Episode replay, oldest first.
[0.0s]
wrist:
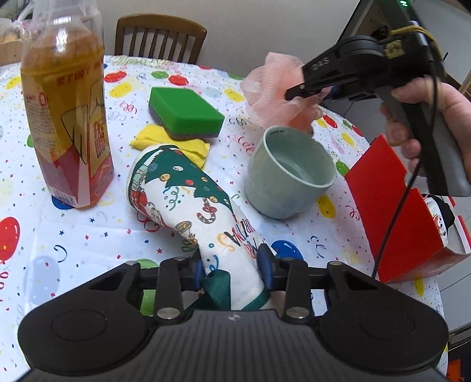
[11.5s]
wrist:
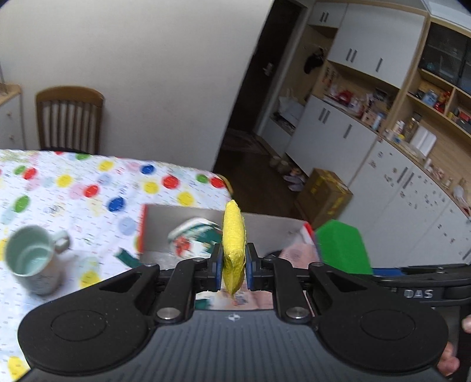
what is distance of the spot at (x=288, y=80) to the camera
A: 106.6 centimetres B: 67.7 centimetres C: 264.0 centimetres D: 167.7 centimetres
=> C
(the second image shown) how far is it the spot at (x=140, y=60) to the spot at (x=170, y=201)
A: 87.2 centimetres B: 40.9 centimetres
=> A
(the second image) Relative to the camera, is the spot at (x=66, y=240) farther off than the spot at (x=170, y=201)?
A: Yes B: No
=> B
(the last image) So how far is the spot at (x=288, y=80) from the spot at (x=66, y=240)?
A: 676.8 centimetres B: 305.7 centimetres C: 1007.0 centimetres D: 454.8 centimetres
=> B
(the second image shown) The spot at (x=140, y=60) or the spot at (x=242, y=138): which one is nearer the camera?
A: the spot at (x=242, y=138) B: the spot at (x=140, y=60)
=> B
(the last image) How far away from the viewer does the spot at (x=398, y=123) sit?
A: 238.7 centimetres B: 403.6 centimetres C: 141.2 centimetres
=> C
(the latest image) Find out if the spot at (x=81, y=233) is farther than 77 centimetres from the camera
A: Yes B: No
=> B
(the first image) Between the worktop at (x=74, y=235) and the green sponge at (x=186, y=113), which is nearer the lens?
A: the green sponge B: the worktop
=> B
